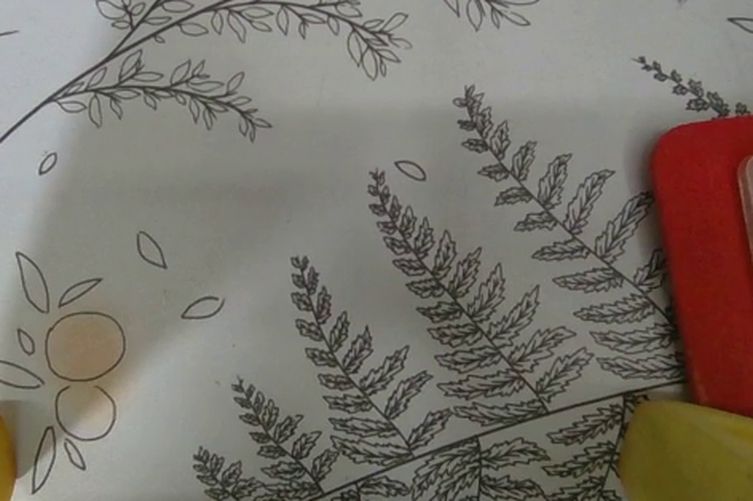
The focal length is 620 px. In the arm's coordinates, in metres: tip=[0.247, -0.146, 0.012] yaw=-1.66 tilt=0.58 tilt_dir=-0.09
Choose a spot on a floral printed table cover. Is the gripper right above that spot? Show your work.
Floral printed table cover: at (219, 149)
Going straight down, the gripper lands at: (320, 435)
Error right in the image ≈ -0.016 m
Error up in the image ≈ 0.045 m
Image right, in the arm's axes = (cos(yaw), sin(yaw)) = (cos(-1.66), sin(-1.66)) = (-0.089, -0.996)
Image up, in the arm's axes = (-sin(yaw), cos(yaw)) = (0.996, -0.089)
Move = error right × image right + error up × image up = -0.016 × (-0.089, -0.996) + 0.045 × (0.996, -0.089) = (0.046, 0.012) m
New position = tip + move = (0.247, -0.146) + (0.046, 0.012) = (0.293, -0.134) m
Distance to move = √(0.046² + 0.012²) = 0.048 m
Lined up (within 0.02 m)? 0.048 ≥ 0.02, so no
